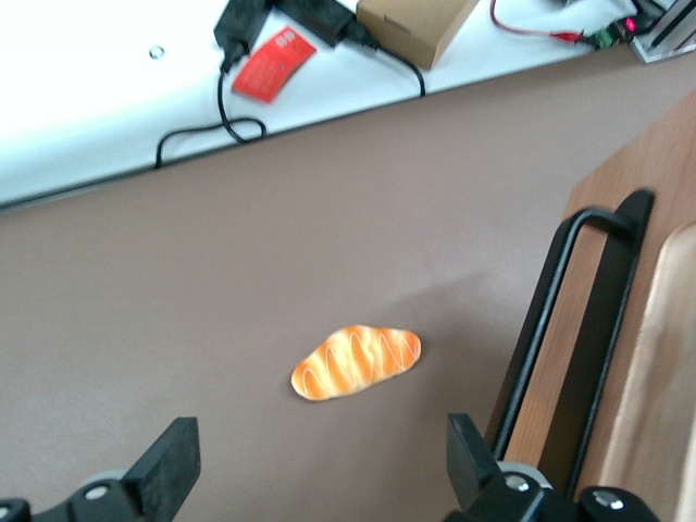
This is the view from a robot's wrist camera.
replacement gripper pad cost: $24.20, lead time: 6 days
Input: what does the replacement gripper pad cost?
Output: The replacement gripper pad costs $24.20.
Input: If I'm looking through this camera, how far away is the cardboard box at column 413, row 27? Round it. Write numbers in words.
Output: fifty centimetres
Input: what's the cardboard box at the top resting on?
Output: The cardboard box is on the white surface.
Input: How far is the spot at pixel column 447, row 244 from where the picture was taken? Round it. Write numbers in words.
Output: forty-eight centimetres
Input: Which one's nearer, the spot at pixel column 666, row 303 or the spot at pixel column 176, row 34?
Output: the spot at pixel column 666, row 303
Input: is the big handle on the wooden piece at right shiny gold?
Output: No, it's black.
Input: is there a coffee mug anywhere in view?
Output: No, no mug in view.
Input: distance camera the handle at column 600, row 337
Round it. Write numbers in words.
Output: nineteen centimetres
